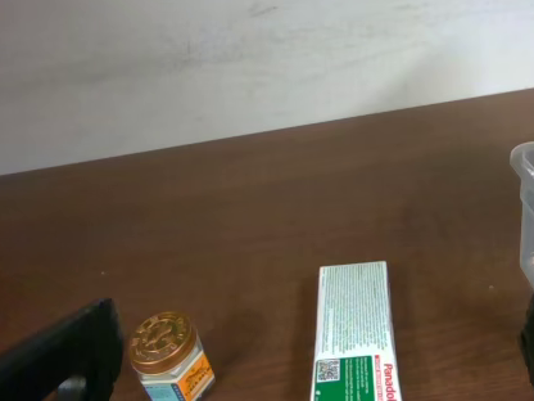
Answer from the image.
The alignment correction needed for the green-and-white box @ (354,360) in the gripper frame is 17 millimetres to the right and 135 millimetres down.
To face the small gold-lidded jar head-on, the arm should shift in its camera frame down.
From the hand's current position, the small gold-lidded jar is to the left.
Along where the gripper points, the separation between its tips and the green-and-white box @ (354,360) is 99 millimetres.
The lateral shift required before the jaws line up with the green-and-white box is 17 millimetres to the right.
